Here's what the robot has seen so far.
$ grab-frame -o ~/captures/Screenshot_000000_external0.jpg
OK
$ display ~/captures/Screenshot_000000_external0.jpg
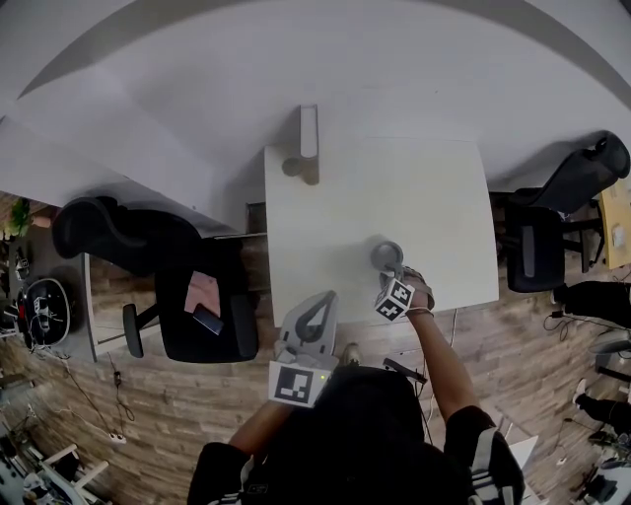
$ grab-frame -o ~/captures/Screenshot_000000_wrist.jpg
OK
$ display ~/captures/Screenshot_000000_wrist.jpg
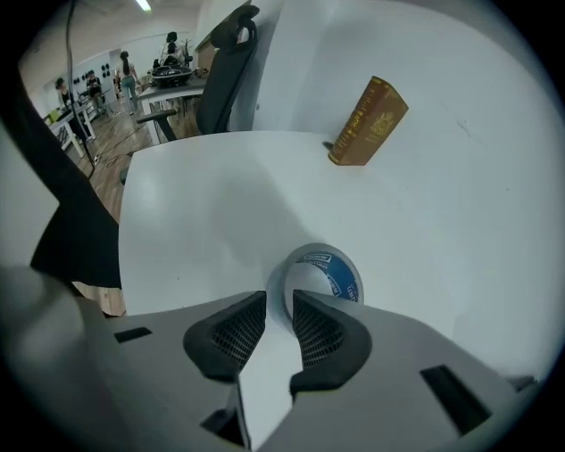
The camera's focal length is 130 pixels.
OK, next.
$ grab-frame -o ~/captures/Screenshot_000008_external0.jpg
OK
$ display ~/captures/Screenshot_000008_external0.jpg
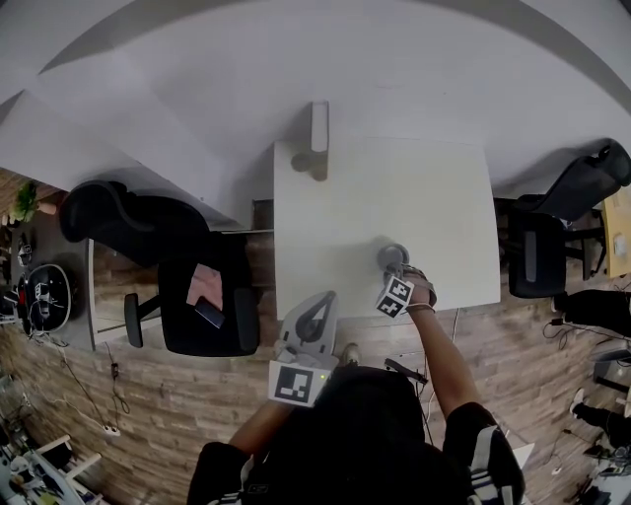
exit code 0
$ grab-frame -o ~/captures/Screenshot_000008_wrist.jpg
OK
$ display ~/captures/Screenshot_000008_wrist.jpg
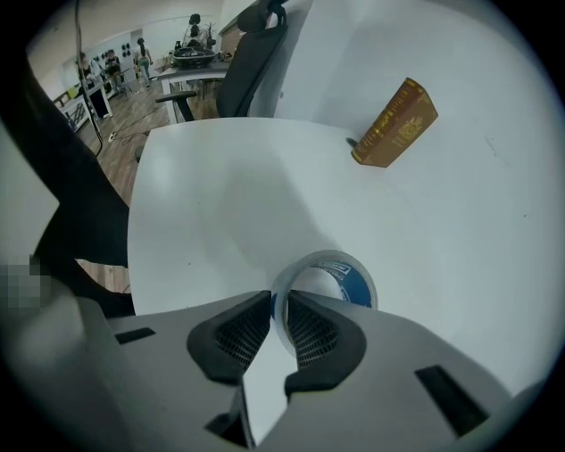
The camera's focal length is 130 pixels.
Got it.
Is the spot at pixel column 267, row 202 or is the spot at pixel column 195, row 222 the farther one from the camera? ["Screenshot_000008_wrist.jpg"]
The spot at pixel column 267, row 202

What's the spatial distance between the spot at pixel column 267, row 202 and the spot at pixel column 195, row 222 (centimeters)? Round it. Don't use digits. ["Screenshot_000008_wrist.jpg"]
Nine centimetres

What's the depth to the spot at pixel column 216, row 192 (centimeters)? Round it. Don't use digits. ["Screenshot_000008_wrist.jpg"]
Sixteen centimetres

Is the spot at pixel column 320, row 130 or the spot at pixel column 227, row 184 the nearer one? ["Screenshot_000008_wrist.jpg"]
The spot at pixel column 227, row 184

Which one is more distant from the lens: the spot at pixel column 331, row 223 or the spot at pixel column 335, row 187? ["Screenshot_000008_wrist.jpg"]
The spot at pixel column 335, row 187

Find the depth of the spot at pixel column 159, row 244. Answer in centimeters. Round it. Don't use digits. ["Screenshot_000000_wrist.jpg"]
Thirteen centimetres

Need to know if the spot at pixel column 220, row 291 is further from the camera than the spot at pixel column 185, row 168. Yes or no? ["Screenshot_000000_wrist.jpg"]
No

